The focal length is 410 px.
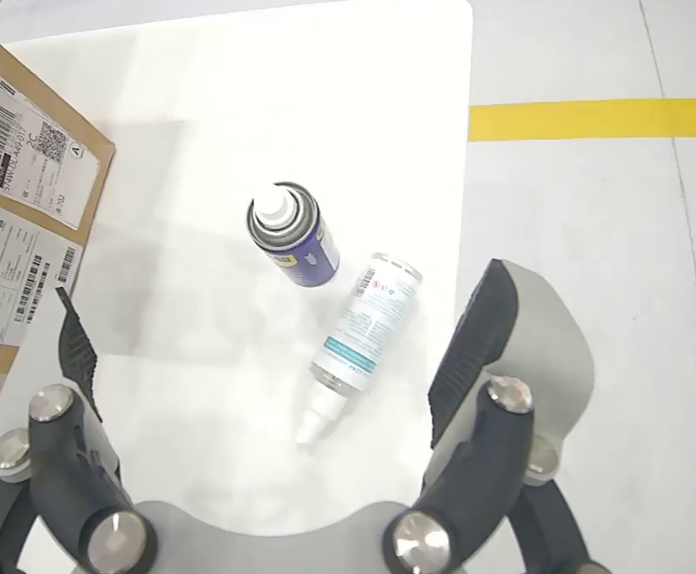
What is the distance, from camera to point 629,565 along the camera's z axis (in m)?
0.752

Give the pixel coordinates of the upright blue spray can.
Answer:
[296, 242]

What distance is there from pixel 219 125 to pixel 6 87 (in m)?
0.170

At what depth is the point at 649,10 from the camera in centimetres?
103.8

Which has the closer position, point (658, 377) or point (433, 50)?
point (433, 50)

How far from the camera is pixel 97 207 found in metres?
0.362

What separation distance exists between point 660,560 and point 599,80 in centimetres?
98.7

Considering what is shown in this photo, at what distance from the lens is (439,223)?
318 millimetres

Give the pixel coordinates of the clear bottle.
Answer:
[364,326]

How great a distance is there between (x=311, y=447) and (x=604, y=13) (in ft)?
4.309

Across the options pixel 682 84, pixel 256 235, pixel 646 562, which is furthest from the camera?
pixel 682 84

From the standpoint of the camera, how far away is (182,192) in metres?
0.352

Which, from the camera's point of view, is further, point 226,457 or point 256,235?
point 226,457

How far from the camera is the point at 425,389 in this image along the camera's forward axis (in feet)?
0.973

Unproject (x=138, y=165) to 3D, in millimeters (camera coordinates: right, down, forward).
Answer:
(-206, -114, 365)

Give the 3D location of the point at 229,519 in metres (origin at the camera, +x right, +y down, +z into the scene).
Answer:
(-0.086, 0.168, 0.298)

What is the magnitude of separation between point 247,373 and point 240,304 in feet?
0.177

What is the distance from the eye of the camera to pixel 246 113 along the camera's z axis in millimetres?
358

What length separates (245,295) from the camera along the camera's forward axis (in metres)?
0.328
